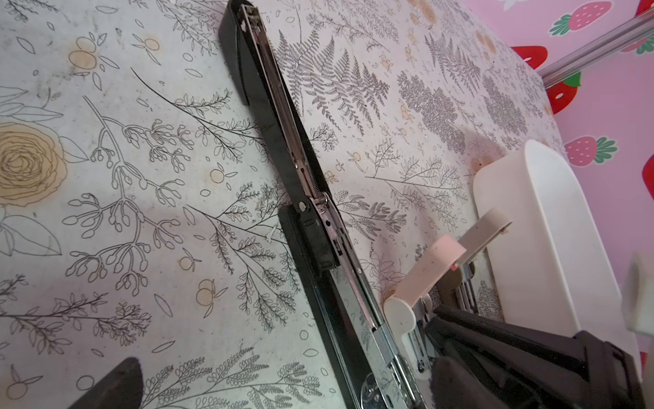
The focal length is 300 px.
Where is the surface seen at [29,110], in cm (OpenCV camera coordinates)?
(-14.7, -4.4, 12.9)

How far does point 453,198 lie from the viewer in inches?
14.23

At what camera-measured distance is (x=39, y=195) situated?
0.124 meters

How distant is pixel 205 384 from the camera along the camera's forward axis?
14.9cm

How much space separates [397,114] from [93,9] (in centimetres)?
27.8

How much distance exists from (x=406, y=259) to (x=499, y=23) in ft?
2.128

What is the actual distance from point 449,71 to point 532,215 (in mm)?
235

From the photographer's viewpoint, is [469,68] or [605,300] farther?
[469,68]

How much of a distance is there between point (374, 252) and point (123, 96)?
20.7cm

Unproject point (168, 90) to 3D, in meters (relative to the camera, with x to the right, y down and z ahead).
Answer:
(-0.101, -0.067, 0.178)

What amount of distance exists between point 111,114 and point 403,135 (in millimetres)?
271

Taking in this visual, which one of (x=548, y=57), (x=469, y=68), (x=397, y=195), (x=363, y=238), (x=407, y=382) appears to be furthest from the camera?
(x=548, y=57)

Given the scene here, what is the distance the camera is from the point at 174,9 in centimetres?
19.6

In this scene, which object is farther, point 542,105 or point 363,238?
point 542,105

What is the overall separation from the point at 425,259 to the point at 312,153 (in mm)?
101

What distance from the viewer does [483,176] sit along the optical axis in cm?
38.1

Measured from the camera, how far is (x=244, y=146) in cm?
20.2

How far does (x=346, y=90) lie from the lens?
11.55 inches

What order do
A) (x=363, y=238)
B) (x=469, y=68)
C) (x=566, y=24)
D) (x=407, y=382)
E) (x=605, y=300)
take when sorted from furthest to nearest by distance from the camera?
(x=566, y=24)
(x=469, y=68)
(x=605, y=300)
(x=363, y=238)
(x=407, y=382)

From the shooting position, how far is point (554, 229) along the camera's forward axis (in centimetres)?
44.3

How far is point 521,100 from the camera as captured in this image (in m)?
0.638

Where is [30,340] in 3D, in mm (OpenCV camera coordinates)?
(-125, 53, 110)

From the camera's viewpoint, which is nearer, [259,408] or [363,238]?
[259,408]
